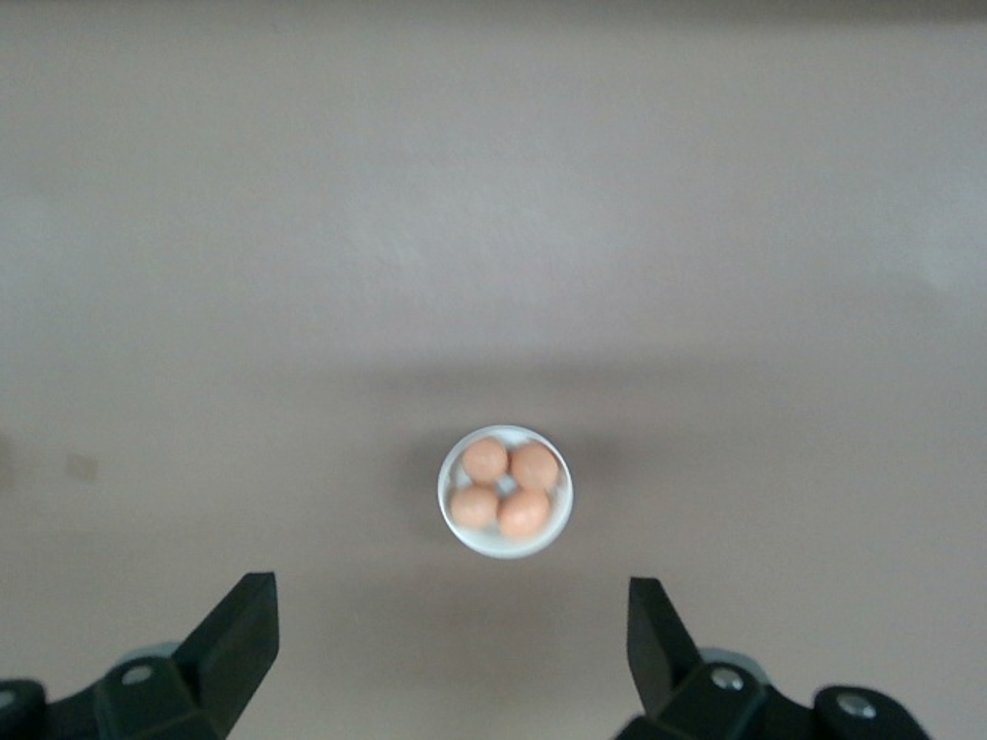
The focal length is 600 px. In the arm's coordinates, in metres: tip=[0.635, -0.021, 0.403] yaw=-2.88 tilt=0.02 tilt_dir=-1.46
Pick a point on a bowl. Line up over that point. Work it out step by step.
Bowl: at (488, 540)
Spot straight below the gripper: (481, 392)
Gap right in the picture ~ 0.005 m
Gap up in the picture ~ -0.133 m
Picture right, in the arm's axes = (cos(yaw), sin(yaw)) = (cos(-2.88), sin(-2.88)) = (-0.966, -0.259)
Picture up, in the arm's axes = (-sin(yaw), cos(yaw)) = (0.259, -0.966)
Move = gap right * picture right + gap up * picture up = 0.005 * (-0.966, -0.259) + (-0.133) * (0.259, -0.966) = (-0.039, 0.127) m
New position = tip + move = (0.635, -0.021) + (-0.039, 0.127) = (0.596, 0.106) m
Length of the move = sqrt((-0.039)**2 + 0.127**2) = 0.133 m
Lined up already (within 0.02 m)? 0.133 >= 0.02, so no
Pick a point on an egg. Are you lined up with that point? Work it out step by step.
Egg: at (522, 515)
Spot straight below the gripper: (481, 392)
Gap right in the picture ~ 0.035 m
Gap up in the picture ~ -0.106 m
Picture right, in the arm's axes = (cos(yaw), sin(yaw)) = (cos(-2.88), sin(-2.88)) = (-0.966, -0.259)
Picture up, in the arm's axes = (-sin(yaw), cos(yaw)) = (0.259, -0.966)
Move = gap right * picture right + gap up * picture up = 0.035 * (-0.966, -0.259) + (-0.106) * (0.259, -0.966) = (-0.061, 0.093) m
New position = tip + move = (0.635, -0.021) + (-0.061, 0.093) = (0.574, 0.072) m
Length of the move = sqrt((-0.061)**2 + 0.093**2) = 0.111 m
Lined up (within 0.02 m)? 0.111 >= 0.02, so no
